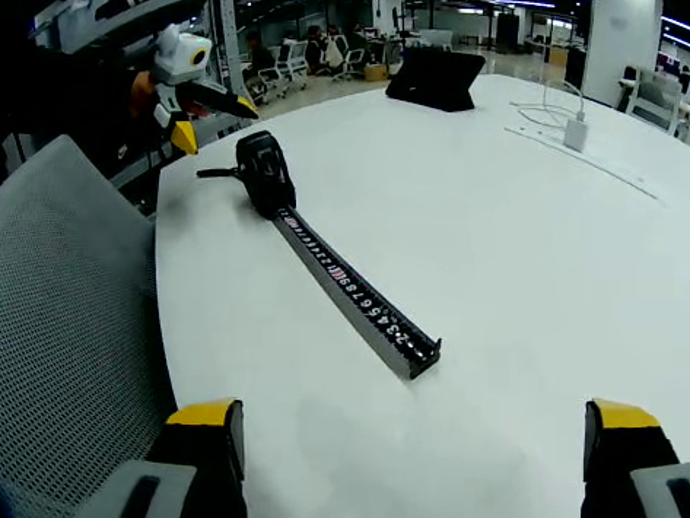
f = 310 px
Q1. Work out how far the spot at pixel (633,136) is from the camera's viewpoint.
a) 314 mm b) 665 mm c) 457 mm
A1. c)

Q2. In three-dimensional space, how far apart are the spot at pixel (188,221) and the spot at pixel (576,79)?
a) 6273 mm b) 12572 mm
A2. a)

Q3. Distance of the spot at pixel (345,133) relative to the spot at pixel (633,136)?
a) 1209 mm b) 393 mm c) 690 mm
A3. c)

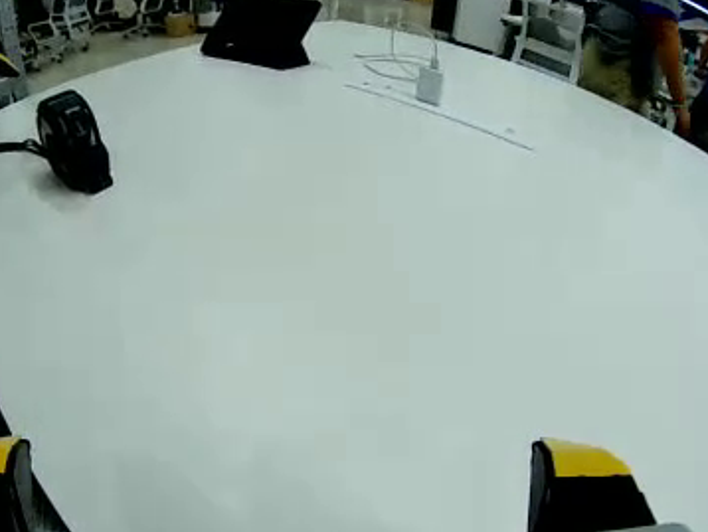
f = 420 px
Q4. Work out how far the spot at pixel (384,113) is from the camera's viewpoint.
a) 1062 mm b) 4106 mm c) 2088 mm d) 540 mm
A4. d)

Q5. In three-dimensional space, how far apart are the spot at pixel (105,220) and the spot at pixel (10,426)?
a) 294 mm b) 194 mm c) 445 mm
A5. b)

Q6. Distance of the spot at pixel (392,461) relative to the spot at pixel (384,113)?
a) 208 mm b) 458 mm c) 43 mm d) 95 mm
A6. b)

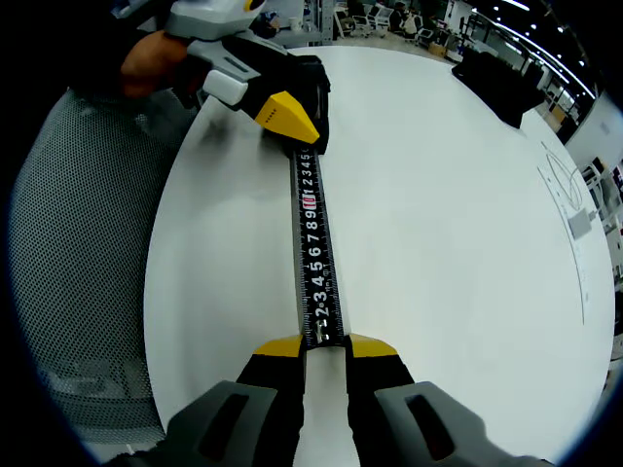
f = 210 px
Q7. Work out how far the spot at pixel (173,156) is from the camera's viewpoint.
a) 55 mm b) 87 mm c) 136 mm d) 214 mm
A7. d)

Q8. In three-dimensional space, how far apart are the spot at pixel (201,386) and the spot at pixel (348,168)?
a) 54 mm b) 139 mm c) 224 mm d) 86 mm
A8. c)

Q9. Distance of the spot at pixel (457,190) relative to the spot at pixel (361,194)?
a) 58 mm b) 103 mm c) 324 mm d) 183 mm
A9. b)

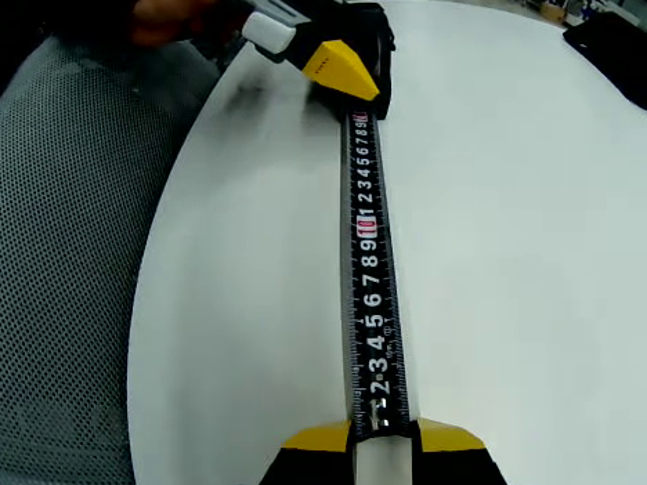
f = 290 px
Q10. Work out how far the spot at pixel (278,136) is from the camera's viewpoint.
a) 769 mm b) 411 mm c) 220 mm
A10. c)

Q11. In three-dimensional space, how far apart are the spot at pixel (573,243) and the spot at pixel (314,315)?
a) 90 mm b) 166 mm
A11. b)

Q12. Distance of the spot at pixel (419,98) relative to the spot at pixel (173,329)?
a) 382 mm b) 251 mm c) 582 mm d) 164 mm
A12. b)

